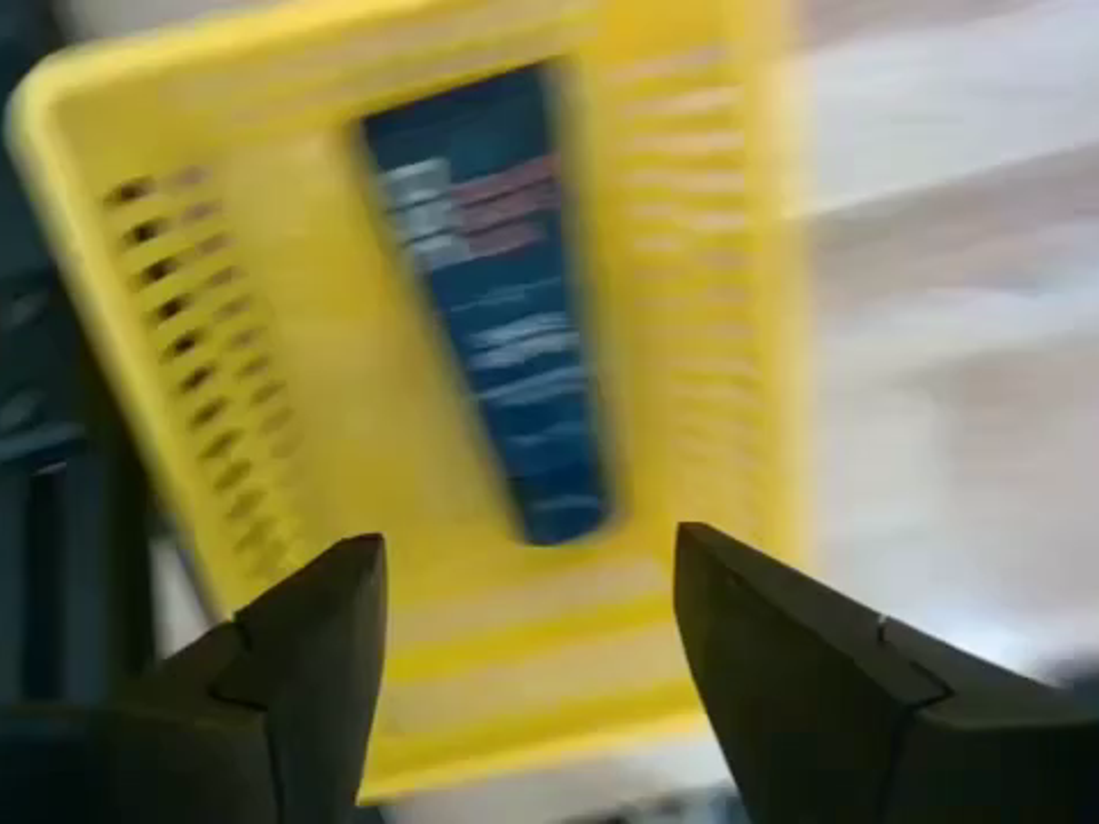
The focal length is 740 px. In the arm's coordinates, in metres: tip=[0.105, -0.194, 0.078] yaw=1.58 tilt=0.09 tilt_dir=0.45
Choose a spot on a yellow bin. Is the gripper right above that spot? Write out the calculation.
Yellow bin: pixel (406, 342)
Where the gripper would land: (491, 383)
Error right in the picture ≈ -0.020 m
Error up in the picture ≈ 0.005 m
Picture right, in the arm's axes = (cos(yaw), sin(yaw)) = (cos(1.58), sin(1.58)) = (-0.009, 1.000)
Picture up, in the arm's axes = (-sin(yaw), cos(yaw)) = (-1.000, -0.009)
Move = error right * picture right + error up * picture up = -0.020 * (-0.009, 1.000) + 0.005 * (-1.000, -0.009) = (-0.005, -0.020) m
Goal = tip + move = (0.105, -0.194) + (-0.005, -0.020) = (0.100, -0.214) m
Distance to move = sqrt((-0.005)^2 + (-0.020)^2) = 0.021 m
Lined up (within 0.02 m)? 0.021 >= 0.02, so no
